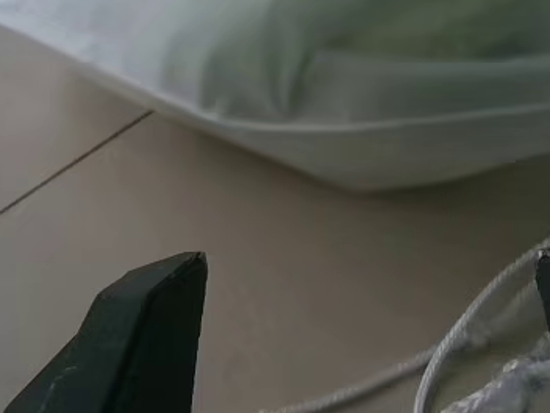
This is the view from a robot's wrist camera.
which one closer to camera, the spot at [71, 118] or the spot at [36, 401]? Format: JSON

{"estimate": "spot at [36, 401]"}

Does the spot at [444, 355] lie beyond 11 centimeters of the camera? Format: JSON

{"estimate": true}

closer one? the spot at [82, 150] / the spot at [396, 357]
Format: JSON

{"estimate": "spot at [396, 357]"}

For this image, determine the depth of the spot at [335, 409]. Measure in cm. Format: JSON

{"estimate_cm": 17.2}

